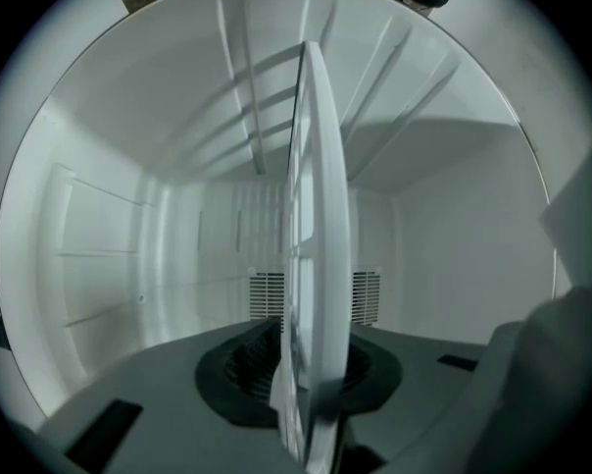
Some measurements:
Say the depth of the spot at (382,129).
Roughly 102 mm
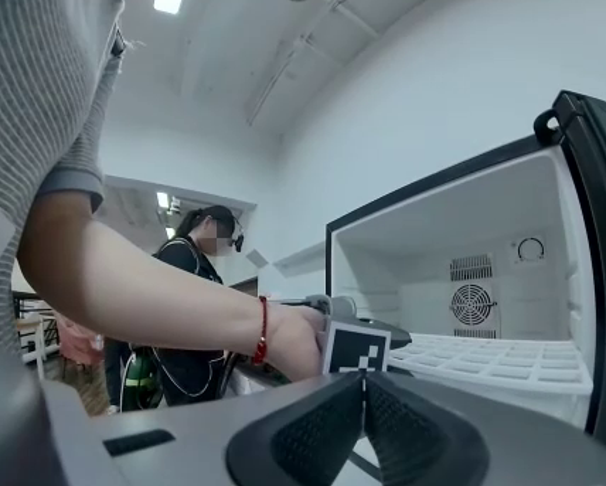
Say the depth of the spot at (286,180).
Roughly 2257 mm
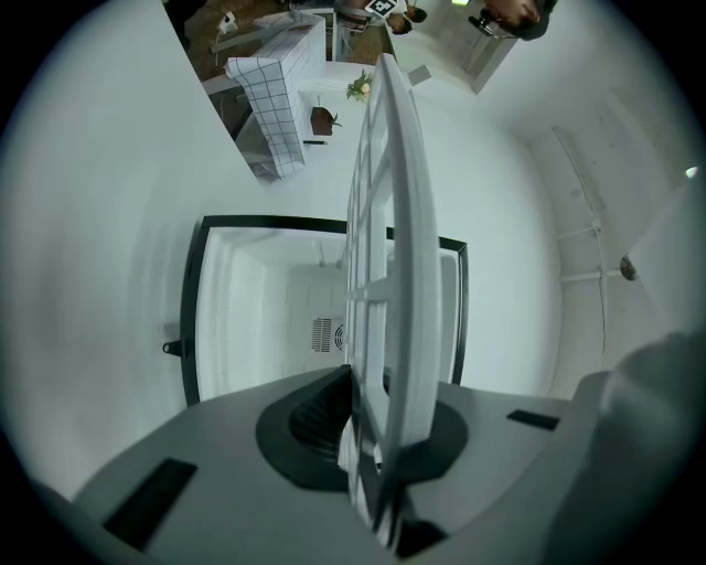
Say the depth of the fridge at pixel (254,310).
Roughly 377 mm
